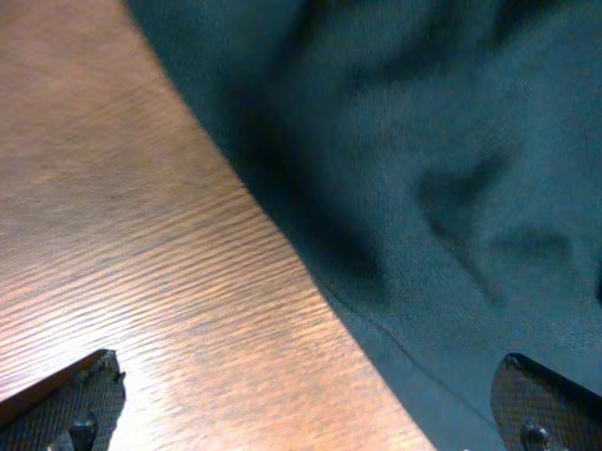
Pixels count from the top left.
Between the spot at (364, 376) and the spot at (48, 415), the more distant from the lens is the spot at (364, 376).
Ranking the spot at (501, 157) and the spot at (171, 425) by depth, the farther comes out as the spot at (171, 425).
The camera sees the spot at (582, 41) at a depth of 4.4 inches.
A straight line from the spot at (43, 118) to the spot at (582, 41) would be 6.2 inches long.
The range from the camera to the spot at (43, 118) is 4.8 inches.
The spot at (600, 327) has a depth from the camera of 5.4 inches.
